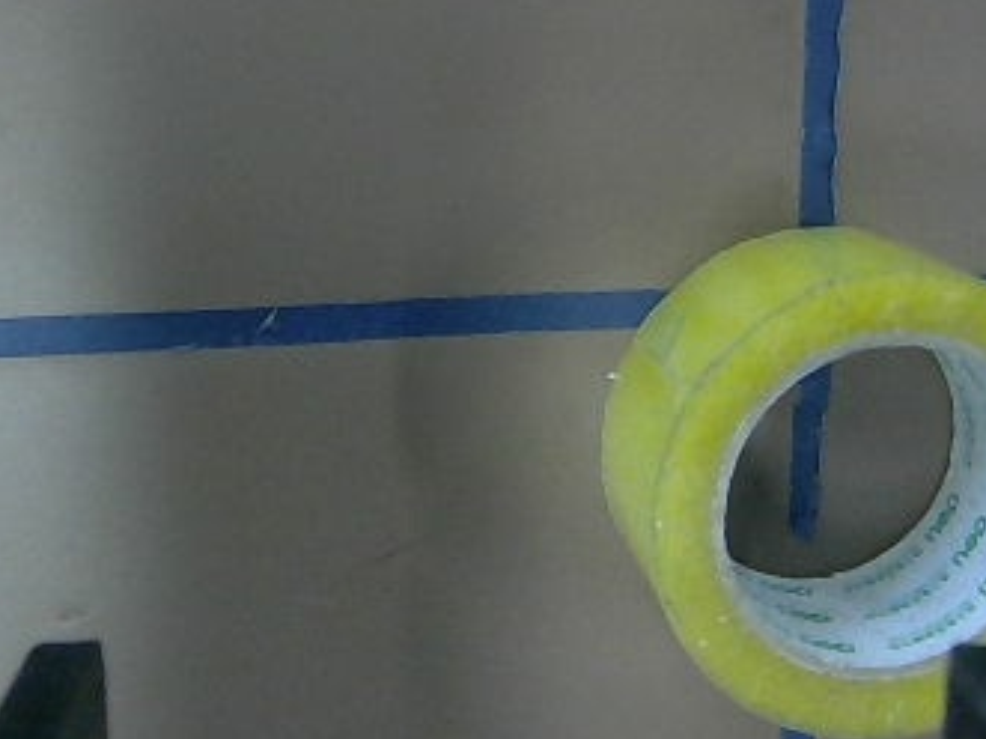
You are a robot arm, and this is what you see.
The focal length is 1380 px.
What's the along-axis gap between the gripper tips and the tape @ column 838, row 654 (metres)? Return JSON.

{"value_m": 0.160}

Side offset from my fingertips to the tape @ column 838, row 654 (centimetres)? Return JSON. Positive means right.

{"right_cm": 8.8}

